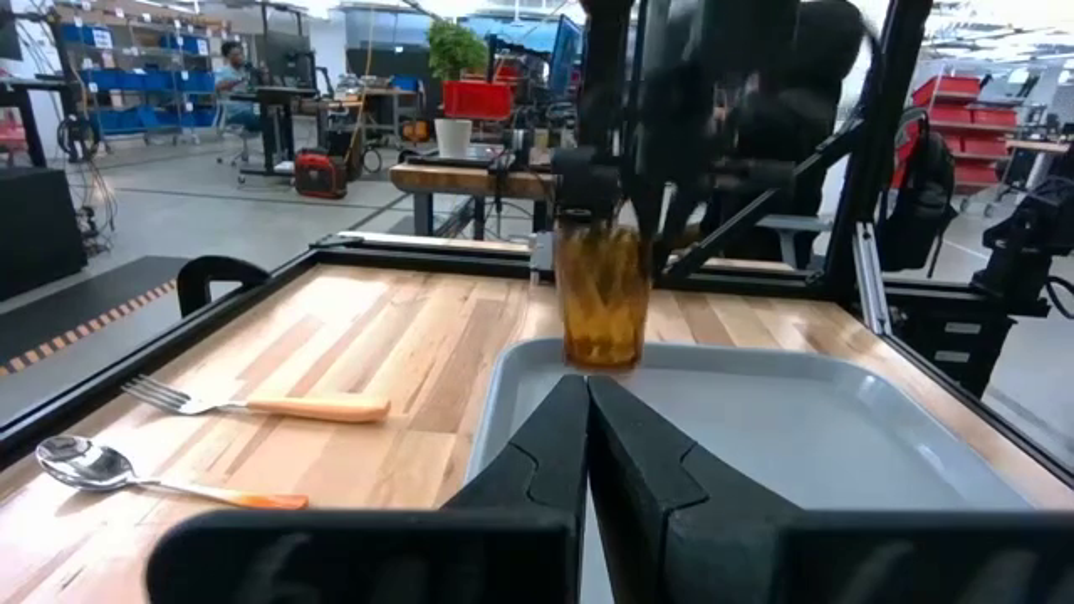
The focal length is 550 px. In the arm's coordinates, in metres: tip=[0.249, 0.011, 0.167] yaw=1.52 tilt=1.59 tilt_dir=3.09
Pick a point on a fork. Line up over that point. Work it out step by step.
Fork: pixel (252, 403)
Spot straight below the gripper: below the image
Gap right in the image ≈ -0.233 m
Gap up in the image ≈ 0.282 m
Image right, in the arm's axes = (cos(yaw), sin(yaw)) = (cos(1.52), sin(1.52)) = (0.051, 0.999)
Image up, in the arm's axes = (-sin(yaw), cos(yaw)) = (-0.999, 0.051)
Move = gap right × image right + gap up × image up = -0.233 × (0.051, 0.999) + 0.282 × (-0.999, 0.051) = (-0.294, -0.218) m
New position = tip + move = (0.249, 0.011) + (-0.294, -0.218) = (-0.045, -0.207) m
Distance to move = √((-0.294)² + (-0.218)²) = 0.366 m
Lined up to begin with (within 0.02 m)? 0.366 ≥ 0.02, so no
